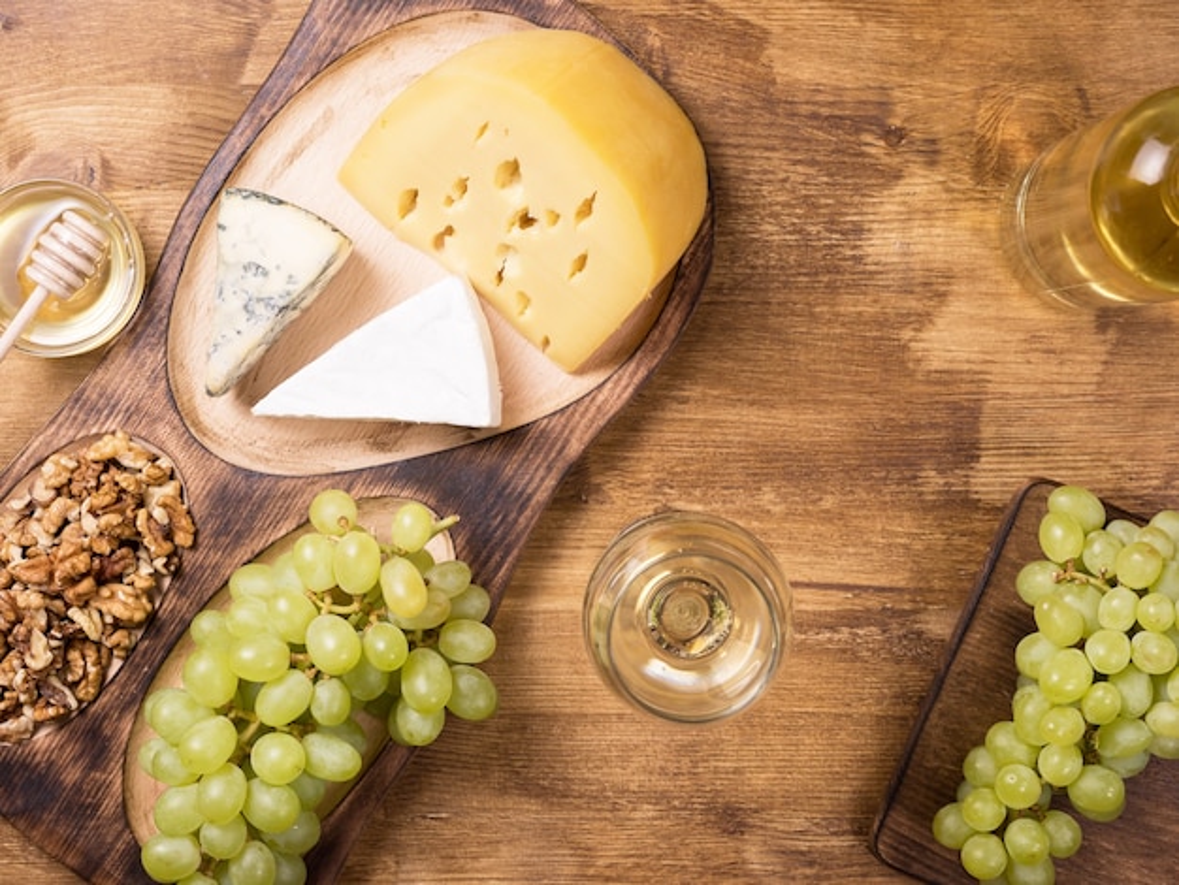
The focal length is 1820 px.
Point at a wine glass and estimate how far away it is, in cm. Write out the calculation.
Pixel: (688, 616)
Endpoints: (635, 522), (739, 710)
Apparent size = √((739 - 635)² + (710 - 522)²) = 215 px
True size ≈ 8.3 cm
Distance = focal length · true size / apparent size = 1820 · 8.3 / 215 = 70.3 cm
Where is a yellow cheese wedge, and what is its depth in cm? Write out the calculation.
Pixel: (539, 179)
Endpoints: (385, 112), (686, 247)
Apparent size = √((686 - 385)² + (247 - 112)²) = 330 px
True size ≈ 12.4 cm
Distance = focal length · true size / apparent size = 1820 · 12.4 / 330 = 68.4 cm
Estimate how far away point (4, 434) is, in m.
0.73
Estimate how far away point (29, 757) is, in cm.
71.0
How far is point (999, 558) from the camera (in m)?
0.73
